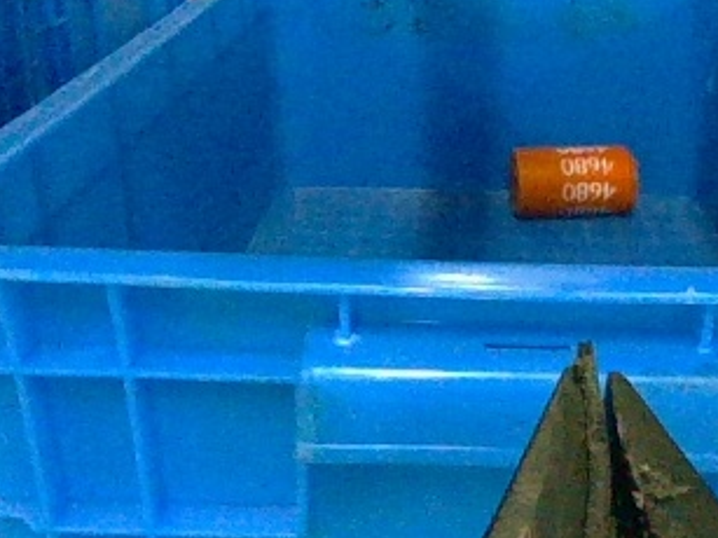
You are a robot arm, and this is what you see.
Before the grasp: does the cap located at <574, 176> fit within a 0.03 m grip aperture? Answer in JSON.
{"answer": false}
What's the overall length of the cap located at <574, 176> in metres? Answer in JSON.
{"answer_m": 0.08}
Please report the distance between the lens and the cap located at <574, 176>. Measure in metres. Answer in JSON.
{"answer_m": 0.60}
